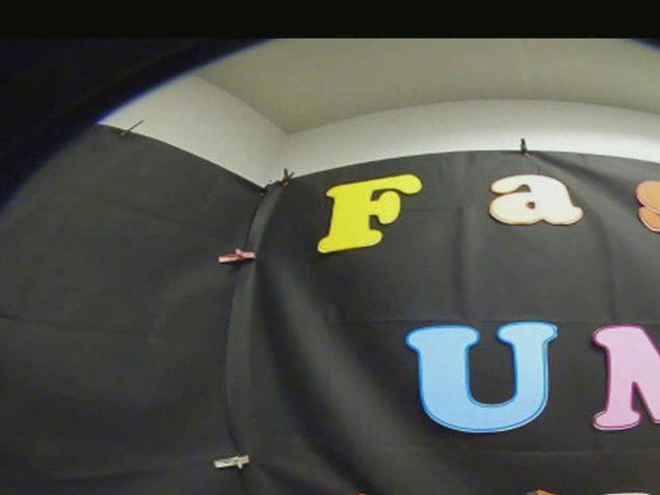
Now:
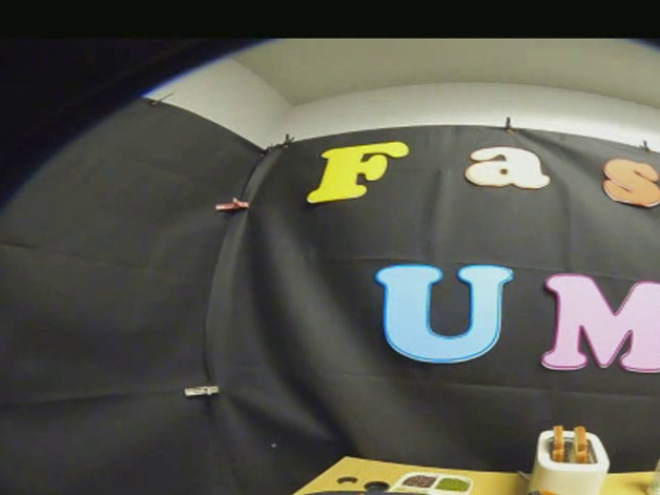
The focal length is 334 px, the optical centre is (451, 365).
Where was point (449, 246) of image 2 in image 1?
[482, 299]
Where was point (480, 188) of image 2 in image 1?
[509, 227]
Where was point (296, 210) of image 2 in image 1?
[308, 261]
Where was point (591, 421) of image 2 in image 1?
[645, 478]
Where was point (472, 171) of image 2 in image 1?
[496, 207]
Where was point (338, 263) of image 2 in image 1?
[363, 325]
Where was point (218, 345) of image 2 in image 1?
[242, 415]
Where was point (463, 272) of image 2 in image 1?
[503, 331]
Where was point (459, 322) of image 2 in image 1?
[503, 387]
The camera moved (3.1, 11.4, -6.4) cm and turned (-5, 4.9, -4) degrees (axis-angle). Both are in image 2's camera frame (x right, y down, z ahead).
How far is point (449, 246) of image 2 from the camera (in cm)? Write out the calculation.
Same point in image 1: (482, 299)
Lens distortion: too large to triangulate
Depth ≈ 80.8 cm
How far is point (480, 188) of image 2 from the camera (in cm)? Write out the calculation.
Same point in image 1: (509, 227)
Lens distortion: too large to triangulate
Depth ≈ 78.3 cm
